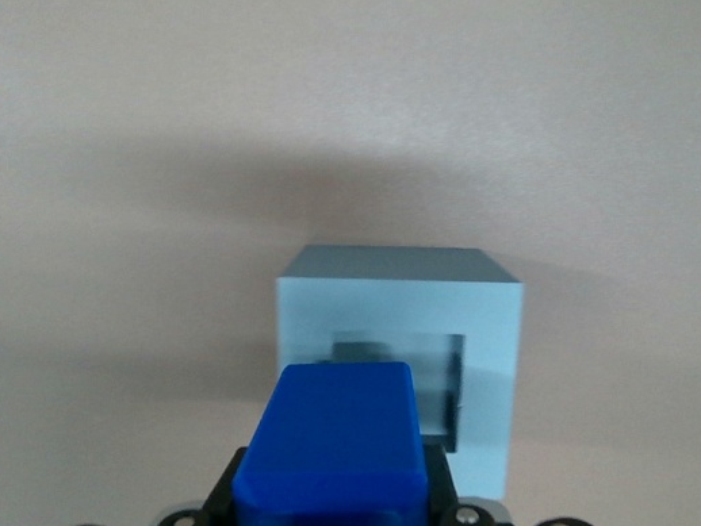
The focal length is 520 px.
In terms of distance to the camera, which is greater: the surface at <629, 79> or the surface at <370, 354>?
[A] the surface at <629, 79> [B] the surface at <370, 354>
[A] the surface at <629, 79>
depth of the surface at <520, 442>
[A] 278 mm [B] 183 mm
[A] 278 mm
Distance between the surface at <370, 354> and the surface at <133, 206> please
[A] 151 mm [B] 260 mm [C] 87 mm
[A] 151 mm
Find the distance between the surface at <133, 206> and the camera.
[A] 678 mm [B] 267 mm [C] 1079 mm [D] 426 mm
[B] 267 mm
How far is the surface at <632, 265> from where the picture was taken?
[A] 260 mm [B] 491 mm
[A] 260 mm
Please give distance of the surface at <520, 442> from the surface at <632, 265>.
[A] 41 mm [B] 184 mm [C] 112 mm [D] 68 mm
[C] 112 mm
